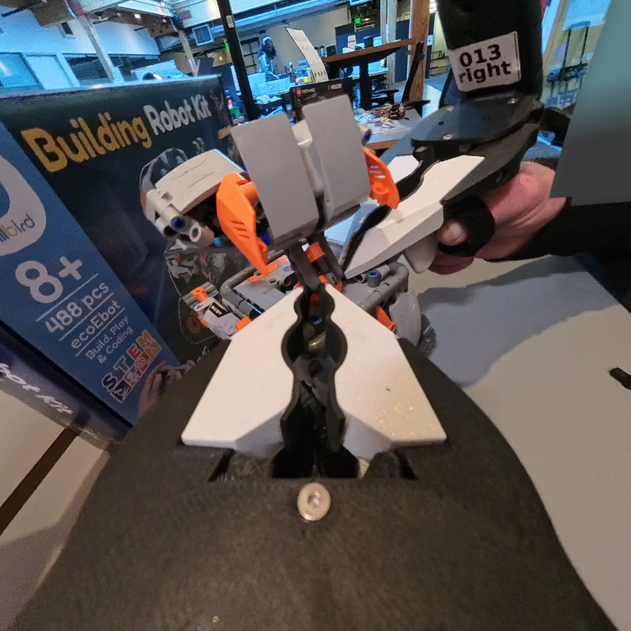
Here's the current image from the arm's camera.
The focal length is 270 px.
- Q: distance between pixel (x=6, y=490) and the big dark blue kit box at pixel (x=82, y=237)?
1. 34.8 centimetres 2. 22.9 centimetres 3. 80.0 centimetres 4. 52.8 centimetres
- 2. 22.9 centimetres
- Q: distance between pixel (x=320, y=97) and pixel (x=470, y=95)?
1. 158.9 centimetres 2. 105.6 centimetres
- 1. 158.9 centimetres
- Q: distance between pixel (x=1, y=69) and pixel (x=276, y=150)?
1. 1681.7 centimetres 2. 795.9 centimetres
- 2. 795.9 centimetres
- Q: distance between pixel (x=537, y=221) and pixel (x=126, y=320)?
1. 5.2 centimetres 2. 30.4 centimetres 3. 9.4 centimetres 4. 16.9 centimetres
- 2. 30.4 centimetres
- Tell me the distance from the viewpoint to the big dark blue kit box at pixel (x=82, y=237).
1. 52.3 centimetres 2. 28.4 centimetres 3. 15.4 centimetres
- 3. 15.4 centimetres
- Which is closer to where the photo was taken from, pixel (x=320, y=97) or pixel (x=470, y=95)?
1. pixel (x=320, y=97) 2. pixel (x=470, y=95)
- 2. pixel (x=470, y=95)
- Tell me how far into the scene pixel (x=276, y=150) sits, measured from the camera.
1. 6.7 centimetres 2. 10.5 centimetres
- 2. 10.5 centimetres
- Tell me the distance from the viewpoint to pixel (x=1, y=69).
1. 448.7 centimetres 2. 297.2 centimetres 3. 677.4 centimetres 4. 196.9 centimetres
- 1. 448.7 centimetres
